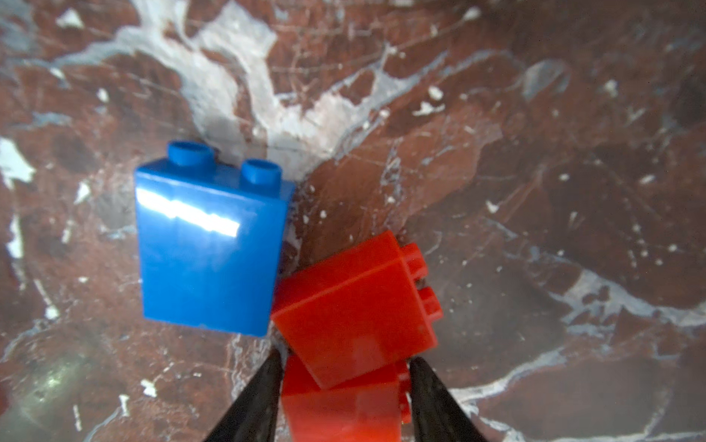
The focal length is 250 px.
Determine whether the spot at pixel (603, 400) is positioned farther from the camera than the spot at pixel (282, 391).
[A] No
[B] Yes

B

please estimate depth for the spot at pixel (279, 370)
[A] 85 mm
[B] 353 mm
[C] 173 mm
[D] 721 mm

A

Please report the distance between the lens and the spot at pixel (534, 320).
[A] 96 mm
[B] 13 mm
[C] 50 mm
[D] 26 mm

A

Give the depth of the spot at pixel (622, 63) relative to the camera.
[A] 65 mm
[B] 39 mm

A

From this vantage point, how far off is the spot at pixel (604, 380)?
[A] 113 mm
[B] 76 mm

A

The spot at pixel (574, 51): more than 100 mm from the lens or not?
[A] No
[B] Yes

A

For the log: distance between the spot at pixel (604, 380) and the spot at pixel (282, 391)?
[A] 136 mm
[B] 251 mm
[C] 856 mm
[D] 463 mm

A

